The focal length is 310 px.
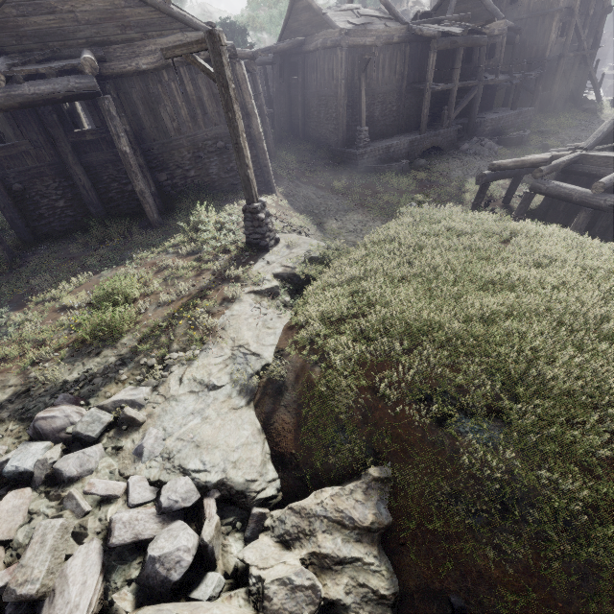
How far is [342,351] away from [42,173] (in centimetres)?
1278

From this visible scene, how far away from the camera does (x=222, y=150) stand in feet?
42.3

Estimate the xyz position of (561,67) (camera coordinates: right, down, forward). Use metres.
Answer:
(21.25, -19.97, 25.61)

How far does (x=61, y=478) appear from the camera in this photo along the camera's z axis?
13.0 feet

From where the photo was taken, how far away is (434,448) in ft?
12.8

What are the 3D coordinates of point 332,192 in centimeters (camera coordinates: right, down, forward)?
(146, -659, 1766)

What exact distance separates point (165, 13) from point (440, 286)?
12762 mm

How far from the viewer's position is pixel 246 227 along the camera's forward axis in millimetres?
8711

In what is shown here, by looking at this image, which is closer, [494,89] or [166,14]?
[166,14]

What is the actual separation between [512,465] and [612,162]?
14748mm

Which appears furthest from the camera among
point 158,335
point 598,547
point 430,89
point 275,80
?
point 275,80

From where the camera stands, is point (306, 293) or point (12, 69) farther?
point (12, 69)

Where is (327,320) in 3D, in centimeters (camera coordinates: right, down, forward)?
(38, 25, 562)

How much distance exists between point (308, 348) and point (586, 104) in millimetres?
39508

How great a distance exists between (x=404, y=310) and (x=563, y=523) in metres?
3.13

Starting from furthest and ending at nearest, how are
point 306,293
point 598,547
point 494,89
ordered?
point 494,89 > point 306,293 > point 598,547

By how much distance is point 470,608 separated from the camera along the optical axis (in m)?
3.22

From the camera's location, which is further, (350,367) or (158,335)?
(158,335)

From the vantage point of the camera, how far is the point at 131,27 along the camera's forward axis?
10.2 m

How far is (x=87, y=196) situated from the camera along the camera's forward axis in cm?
1151

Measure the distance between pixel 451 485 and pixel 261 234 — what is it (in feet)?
23.5

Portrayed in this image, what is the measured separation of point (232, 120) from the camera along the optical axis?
23.6ft

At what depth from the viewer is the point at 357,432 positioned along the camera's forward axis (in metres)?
4.30
